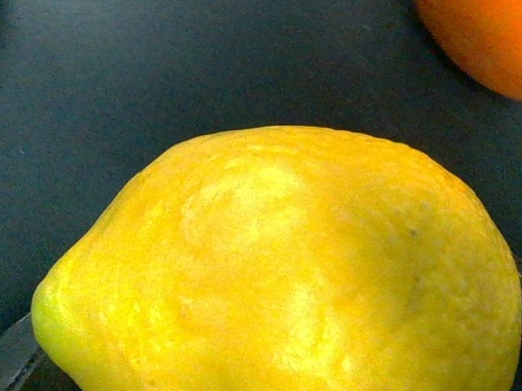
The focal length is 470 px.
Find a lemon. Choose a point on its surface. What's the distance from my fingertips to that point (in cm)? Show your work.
Where the fingertips would meet: pixel (300, 269), depth ≈ 10.0 cm
Lemon: pixel (285, 282), depth ≈ 6.0 cm
Ahead = object depth - fingertip depth = 6.0 - 10.0 = -4.0 cm
Right of the fingertips ≈ -0.5 cm
Down from the fingertips ≈ -0.7 cm
Straight-line distance = √(ahead² + right² + down²) = √((-4.0)² + (-0.5)² + (-0.7)²) = 4.1 cm
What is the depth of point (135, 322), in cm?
6.2
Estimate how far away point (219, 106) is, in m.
0.14
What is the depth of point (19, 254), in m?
0.12
